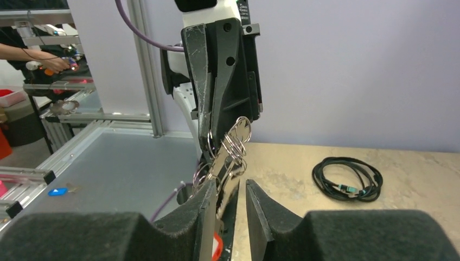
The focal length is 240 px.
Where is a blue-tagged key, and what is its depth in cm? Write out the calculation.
Pixel: (56, 191)
Opposite edges: (48, 192), (66, 191)
Apparent size = sqrt((66 - 48)^2 + (192 - 191)^2) = 18 px
Physical size ≈ 4.5 cm
Depth = focal length * physical size / apparent size = 240 * 4.5 / 18 = 60.0 cm
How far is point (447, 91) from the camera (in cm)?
68.2
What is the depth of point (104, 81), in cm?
92.1
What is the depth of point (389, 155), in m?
0.740
